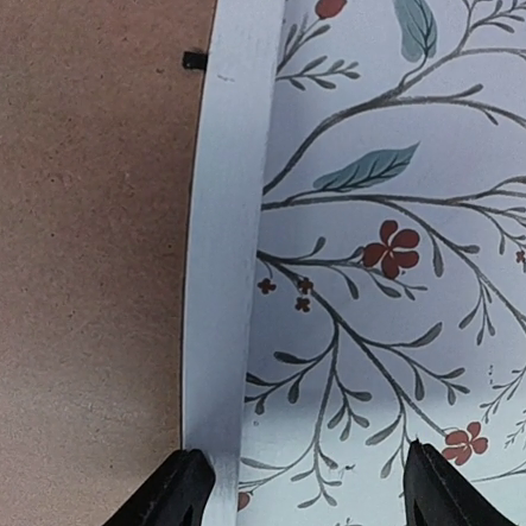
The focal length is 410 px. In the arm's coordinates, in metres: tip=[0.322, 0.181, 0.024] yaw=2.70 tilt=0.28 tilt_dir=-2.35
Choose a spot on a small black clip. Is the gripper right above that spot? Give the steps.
Small black clip: pixel (195, 61)
Where the gripper would land: (295, 428)
Offset right in the picture: about -0.021 m
Offset up in the picture: about 0.098 m
Picture right, in the arm's axes = (cos(yaw), sin(yaw)) = (cos(2.70), sin(2.70)) = (-0.904, 0.427)
Picture up, in the arm's axes = (-sin(yaw), cos(yaw)) = (-0.427, -0.904)
Move = offset right * picture right + offset up * picture up = -0.021 * (-0.904, 0.427) + 0.098 * (-0.427, -0.904) = (-0.023, -0.098) m
Target = tip + move = (0.322, 0.181) + (-0.023, -0.098) = (0.299, 0.083) m
Length of the move = sqrt((-0.023)^2 + (-0.098)^2) = 0.101 m
Lined up (within 0.02 m)? 0.101 >= 0.02, so no
